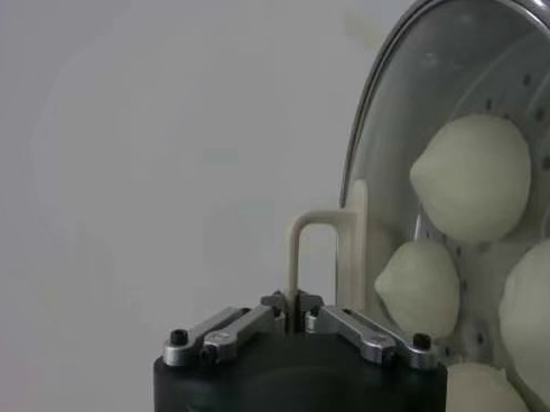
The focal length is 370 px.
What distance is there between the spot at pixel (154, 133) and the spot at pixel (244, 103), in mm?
130
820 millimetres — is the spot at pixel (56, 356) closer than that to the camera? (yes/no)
Yes
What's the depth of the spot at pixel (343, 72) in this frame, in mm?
529
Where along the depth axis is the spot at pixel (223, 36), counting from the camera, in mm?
524
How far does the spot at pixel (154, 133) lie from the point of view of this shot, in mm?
496
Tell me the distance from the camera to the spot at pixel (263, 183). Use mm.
496
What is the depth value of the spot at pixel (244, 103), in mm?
511
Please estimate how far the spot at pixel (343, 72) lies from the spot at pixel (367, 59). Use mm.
42
